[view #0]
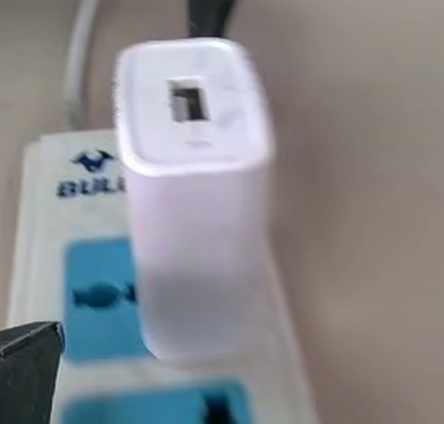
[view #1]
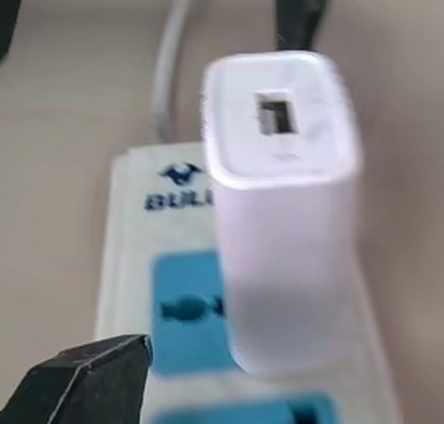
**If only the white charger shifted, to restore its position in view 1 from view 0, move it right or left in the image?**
right

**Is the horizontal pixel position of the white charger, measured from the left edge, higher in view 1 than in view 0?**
yes

